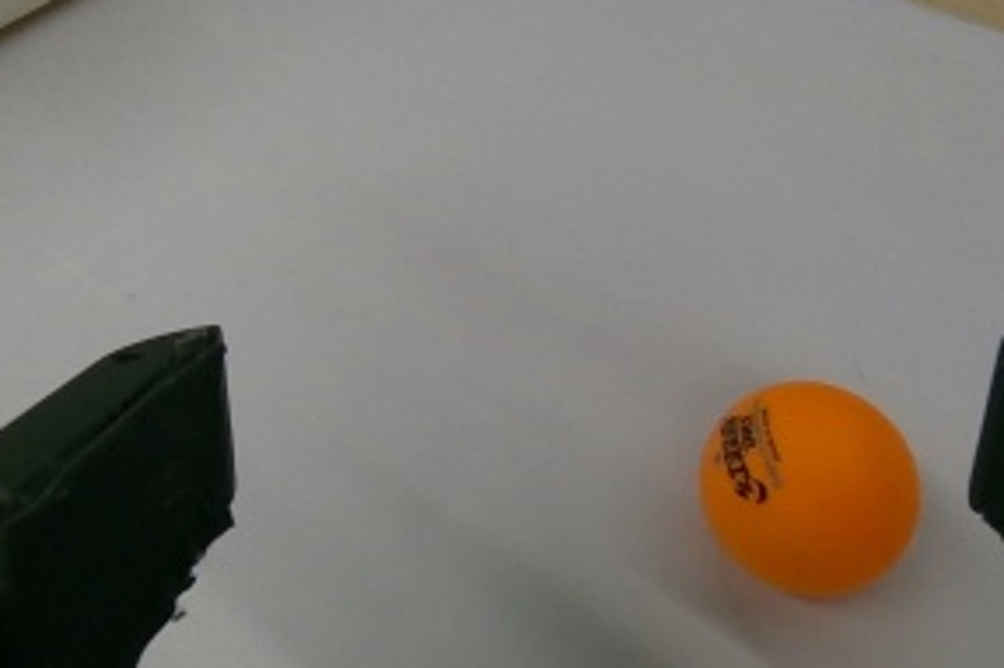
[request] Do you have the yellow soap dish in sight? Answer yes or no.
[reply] no
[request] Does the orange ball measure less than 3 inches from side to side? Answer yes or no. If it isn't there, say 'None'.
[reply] yes
